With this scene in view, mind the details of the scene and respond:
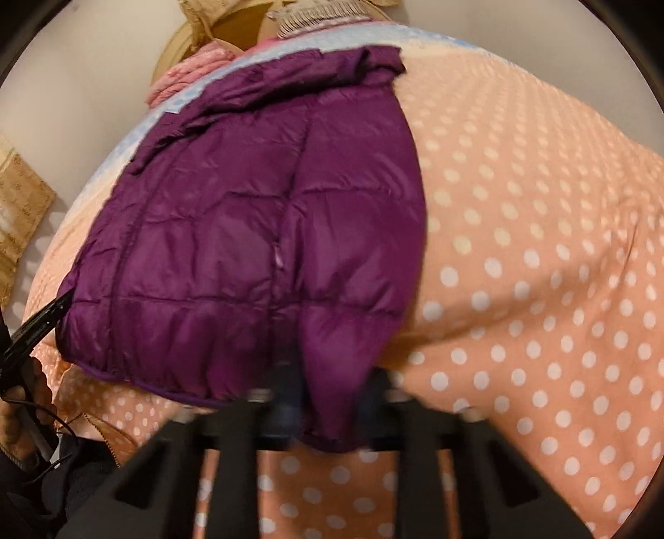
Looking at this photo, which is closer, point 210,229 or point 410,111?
point 210,229

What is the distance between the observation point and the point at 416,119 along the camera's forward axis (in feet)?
0.492

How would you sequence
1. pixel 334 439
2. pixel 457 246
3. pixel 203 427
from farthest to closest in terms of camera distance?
pixel 457 246
pixel 334 439
pixel 203 427

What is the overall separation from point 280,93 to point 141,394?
0.893 ft

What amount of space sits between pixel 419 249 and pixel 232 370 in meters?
0.094

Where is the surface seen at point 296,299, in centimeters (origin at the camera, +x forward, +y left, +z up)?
(9.9, 1.1, -0.6)

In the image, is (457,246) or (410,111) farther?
(410,111)

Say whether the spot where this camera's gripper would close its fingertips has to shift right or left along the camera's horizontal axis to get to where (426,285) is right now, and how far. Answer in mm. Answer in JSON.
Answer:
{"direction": "right", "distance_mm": 42}

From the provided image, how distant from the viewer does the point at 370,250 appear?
3.71 inches

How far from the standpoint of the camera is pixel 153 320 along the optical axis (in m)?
0.104

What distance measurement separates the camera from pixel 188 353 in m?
0.101

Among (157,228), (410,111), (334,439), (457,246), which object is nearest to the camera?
(334,439)

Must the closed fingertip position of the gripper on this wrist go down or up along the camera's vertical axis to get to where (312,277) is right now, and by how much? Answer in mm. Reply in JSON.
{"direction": "up", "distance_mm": 38}

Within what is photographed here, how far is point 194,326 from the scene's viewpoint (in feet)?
0.325

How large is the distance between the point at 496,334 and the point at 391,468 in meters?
0.069

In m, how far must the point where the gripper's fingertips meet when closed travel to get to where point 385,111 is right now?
0.160

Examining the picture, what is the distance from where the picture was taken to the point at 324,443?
85 millimetres

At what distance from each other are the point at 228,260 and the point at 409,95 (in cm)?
21.4

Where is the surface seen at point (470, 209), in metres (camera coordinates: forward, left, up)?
(0.110, -0.075, 0.037)

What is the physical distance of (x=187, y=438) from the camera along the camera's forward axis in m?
0.053

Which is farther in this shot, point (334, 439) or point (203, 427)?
point (334, 439)

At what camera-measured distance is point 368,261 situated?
9.4cm

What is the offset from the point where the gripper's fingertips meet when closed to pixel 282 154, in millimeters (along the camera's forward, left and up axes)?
(7, 26, 113)

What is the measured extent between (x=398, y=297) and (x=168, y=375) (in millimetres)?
115

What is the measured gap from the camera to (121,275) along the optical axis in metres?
0.123

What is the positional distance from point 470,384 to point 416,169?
0.343 ft

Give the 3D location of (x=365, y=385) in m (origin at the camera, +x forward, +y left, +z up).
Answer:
(0.080, -0.014, -0.034)
